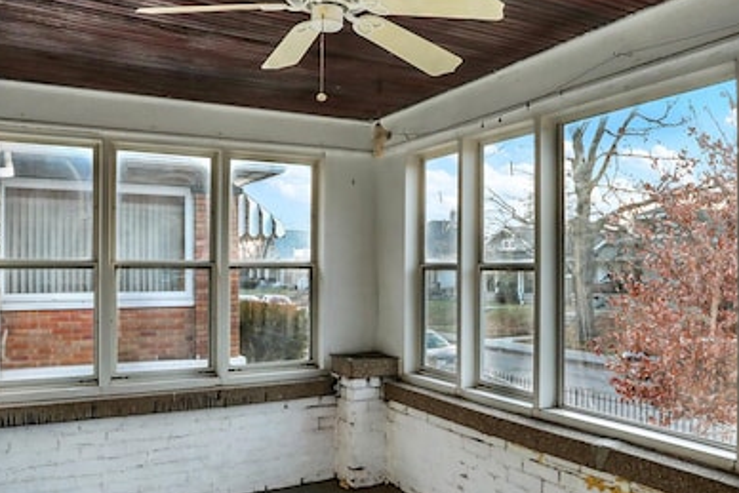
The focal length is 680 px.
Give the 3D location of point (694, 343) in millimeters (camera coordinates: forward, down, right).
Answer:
(2797, 415, 1388)

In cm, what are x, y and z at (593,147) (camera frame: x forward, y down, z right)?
(340, -50, 113)

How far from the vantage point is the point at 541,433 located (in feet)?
11.0

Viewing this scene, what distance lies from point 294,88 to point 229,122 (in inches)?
27.5

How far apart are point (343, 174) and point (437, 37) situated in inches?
78.8

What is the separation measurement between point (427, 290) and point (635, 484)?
2180mm

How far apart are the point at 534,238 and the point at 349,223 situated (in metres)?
1.85

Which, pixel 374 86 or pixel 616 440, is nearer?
pixel 616 440

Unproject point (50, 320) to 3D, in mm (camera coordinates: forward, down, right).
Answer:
(4407, 483, -2036)

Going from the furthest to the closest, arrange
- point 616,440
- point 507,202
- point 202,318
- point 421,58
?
point 202,318, point 507,202, point 616,440, point 421,58

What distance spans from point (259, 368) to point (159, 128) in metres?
1.79

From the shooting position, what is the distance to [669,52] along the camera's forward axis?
285 centimetres

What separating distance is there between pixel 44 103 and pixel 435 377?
3051 millimetres

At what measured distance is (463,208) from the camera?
4227 millimetres

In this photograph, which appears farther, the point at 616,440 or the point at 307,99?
the point at 307,99

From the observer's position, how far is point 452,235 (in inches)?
176

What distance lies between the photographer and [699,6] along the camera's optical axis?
275cm

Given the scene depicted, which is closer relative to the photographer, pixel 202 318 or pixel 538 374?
pixel 538 374

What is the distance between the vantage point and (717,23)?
2669mm

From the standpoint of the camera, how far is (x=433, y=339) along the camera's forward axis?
468cm

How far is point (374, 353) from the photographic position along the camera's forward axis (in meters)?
5.15

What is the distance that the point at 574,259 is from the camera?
347 cm

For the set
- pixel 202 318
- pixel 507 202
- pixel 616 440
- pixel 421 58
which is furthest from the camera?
pixel 202 318
